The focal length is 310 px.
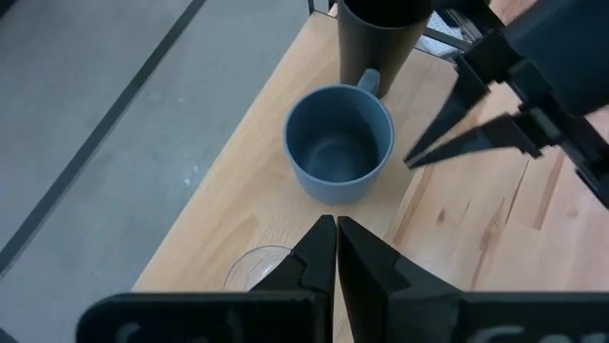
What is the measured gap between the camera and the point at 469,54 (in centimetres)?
18.2

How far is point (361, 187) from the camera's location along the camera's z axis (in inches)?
9.96

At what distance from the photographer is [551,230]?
1.401 ft

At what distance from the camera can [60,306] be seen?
1.025 m

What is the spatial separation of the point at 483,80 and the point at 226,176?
0.812ft

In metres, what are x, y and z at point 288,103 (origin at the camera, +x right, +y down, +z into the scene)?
(-0.021, -0.081, 0.351)

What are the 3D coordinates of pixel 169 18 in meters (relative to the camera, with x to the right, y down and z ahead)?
(-0.655, -0.743, 1.454)

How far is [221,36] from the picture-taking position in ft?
4.484

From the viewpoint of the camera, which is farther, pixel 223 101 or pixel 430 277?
pixel 223 101

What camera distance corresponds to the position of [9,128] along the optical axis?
1.318m

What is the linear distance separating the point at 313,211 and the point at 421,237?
206mm

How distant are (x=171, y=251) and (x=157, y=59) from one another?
1312 millimetres

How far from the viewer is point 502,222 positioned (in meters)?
0.436

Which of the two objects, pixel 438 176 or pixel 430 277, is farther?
pixel 438 176

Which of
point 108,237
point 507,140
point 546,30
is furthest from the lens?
point 108,237

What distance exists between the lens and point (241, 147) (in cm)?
33.7

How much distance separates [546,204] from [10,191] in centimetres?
171.8

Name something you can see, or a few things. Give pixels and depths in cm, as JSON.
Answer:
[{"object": "blue-grey mug", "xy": [339, 143], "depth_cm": 30.6}, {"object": "tall black cylindrical cup", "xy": [379, 34], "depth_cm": 25.1}]
